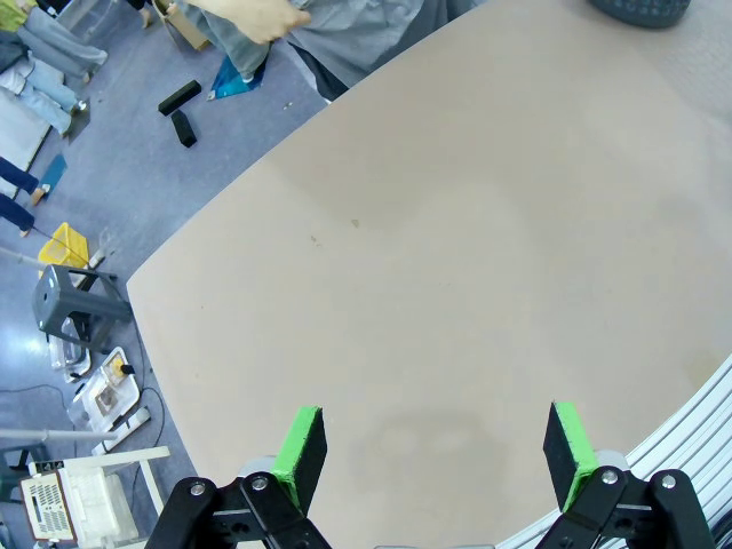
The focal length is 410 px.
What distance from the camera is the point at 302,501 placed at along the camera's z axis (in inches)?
4.28

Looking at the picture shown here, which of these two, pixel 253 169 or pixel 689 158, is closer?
pixel 689 158

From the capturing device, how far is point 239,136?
1802 millimetres

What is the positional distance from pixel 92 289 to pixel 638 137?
223.7 cm

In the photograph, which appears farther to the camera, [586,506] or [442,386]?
[442,386]

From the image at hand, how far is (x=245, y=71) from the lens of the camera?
5.996ft

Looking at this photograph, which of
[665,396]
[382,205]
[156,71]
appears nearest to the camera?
[665,396]

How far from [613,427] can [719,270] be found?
222 millimetres

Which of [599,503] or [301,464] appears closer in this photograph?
[599,503]

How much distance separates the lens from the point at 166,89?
2.13 meters

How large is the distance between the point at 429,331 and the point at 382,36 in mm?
476

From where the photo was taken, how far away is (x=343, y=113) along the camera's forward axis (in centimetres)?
55.5

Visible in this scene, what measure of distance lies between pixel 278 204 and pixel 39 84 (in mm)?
2993

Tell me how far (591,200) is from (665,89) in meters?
0.22

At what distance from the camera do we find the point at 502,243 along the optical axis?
1.455 feet

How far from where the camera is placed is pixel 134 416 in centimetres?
158.0

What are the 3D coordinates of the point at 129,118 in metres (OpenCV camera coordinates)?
(-1.489, -1.023, 2.192)

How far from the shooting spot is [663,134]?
40.0 centimetres

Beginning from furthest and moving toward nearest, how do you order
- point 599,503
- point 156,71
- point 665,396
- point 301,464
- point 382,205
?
point 156,71
point 382,205
point 665,396
point 301,464
point 599,503

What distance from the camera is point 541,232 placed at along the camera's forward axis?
0.43 meters

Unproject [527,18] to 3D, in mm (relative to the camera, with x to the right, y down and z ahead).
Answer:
(245, -390, 498)

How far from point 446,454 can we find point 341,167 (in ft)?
1.24

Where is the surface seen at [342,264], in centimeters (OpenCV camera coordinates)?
(-2.6, -1.8, 50.2)
